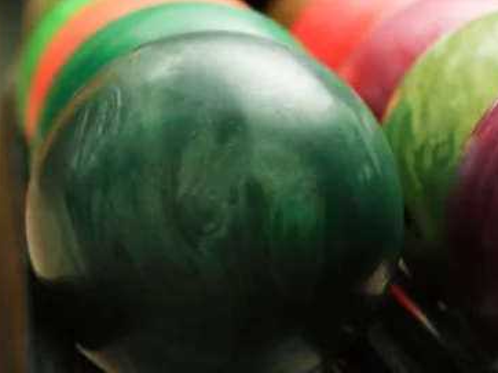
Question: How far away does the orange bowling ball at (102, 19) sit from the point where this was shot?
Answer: 142.1 cm

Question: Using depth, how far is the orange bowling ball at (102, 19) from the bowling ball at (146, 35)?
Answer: 12.4 cm

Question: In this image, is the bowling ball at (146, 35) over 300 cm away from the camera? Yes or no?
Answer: No

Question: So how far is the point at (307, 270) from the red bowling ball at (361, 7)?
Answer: 50.8 cm

